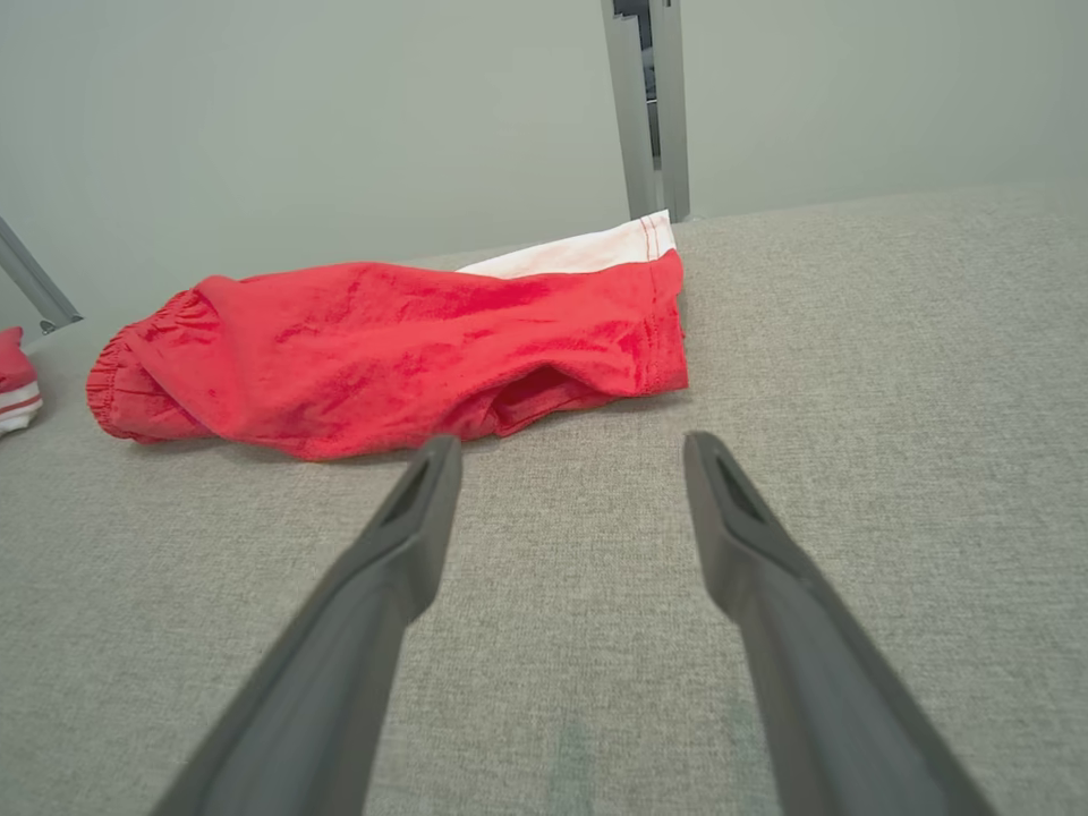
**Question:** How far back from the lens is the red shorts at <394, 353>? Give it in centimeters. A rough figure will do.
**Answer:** Around 26 cm

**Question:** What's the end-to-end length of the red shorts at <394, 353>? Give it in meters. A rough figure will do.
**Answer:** Around 0.31 m

